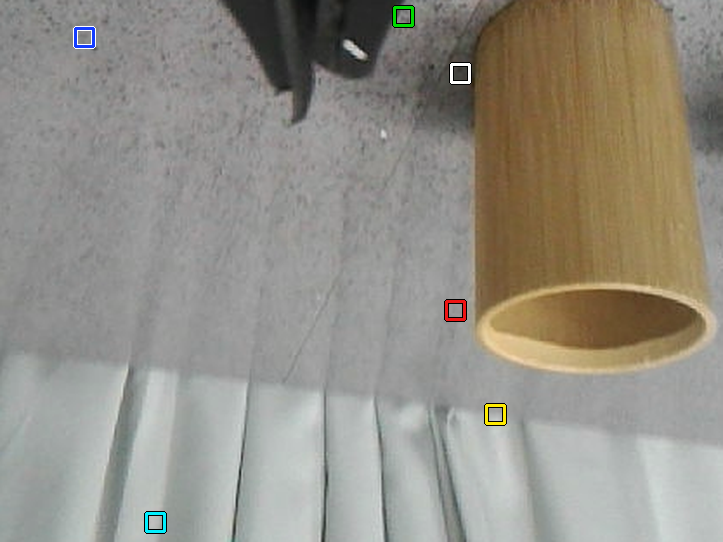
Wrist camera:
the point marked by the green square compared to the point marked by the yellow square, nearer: The point marked by the green square
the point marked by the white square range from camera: 38 centimeters
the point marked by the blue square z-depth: 37 centimeters
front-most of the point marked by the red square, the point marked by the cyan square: The point marked by the red square
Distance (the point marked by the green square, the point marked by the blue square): 14 centimeters
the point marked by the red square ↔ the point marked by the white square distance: 26 centimeters
